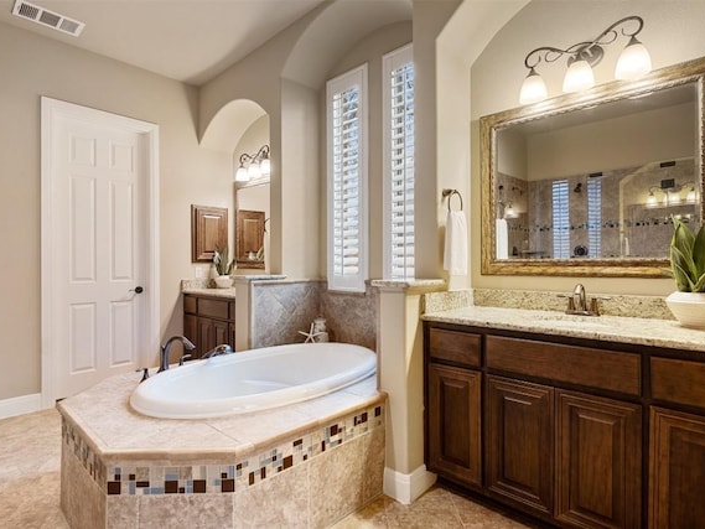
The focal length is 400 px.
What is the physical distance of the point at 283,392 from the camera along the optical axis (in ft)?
6.14

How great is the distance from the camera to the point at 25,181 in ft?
10.5

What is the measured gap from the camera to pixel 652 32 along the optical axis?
1.87 meters

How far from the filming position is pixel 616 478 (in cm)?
149

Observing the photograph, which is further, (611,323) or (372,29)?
(372,29)

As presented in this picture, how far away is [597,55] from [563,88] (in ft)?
0.68

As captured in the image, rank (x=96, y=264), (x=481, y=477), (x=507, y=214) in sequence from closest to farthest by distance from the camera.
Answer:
(x=481, y=477)
(x=507, y=214)
(x=96, y=264)

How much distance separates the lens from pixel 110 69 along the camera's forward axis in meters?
3.60

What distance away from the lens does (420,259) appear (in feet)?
7.54

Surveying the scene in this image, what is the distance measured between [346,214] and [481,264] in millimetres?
1205

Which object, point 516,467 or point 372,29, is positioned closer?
point 516,467

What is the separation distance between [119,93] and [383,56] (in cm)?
241

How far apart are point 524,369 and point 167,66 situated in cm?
386

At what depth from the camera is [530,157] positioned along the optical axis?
2282 millimetres

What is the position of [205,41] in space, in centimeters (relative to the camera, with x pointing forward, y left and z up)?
(330, 119, 181)

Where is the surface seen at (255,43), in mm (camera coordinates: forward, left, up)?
(3354, 796, 1827)

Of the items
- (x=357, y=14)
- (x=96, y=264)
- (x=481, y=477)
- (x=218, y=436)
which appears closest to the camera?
(x=218, y=436)

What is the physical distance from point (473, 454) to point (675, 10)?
227cm

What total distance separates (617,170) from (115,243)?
12.7 feet

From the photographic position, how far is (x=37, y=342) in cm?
325

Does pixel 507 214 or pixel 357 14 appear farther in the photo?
pixel 357 14

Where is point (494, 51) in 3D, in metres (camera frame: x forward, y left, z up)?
(2.38, -0.85, 1.27)

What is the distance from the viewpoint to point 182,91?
4039mm
